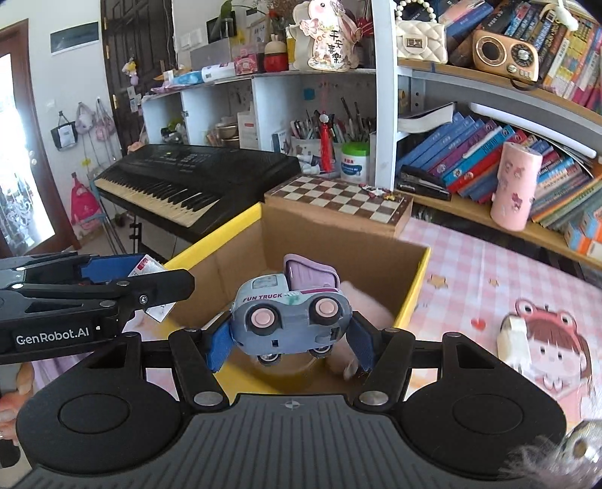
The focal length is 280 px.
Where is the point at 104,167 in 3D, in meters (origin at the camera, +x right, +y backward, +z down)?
(-1.631, -1.984, -0.726)

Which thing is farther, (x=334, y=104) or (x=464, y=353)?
(x=334, y=104)

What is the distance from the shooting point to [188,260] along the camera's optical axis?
1.007ft

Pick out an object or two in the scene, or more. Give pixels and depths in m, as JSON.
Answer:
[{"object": "pink checked tablecloth", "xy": [470, 271], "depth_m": 0.413}, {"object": "chessboard", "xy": [339, 199], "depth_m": 0.549}, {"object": "black keyboard", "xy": [196, 176], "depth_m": 0.745}, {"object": "pink cup", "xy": [516, 188], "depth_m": 0.393}]

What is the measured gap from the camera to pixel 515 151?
370 mm

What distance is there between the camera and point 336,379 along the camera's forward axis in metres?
0.281

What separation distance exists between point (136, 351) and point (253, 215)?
319 mm

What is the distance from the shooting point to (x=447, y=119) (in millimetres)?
459

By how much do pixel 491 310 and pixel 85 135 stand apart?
2682 mm

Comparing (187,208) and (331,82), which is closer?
(187,208)

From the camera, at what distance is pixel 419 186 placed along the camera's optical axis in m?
0.571

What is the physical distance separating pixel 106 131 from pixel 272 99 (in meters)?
1.959

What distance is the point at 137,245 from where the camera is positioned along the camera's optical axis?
4.164ft

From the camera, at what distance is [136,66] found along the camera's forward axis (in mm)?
1387

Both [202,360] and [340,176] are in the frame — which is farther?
[340,176]

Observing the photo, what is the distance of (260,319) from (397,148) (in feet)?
1.947

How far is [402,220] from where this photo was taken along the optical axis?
491 mm

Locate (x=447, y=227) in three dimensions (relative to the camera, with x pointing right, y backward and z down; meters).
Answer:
(0.354, -0.562, -0.051)
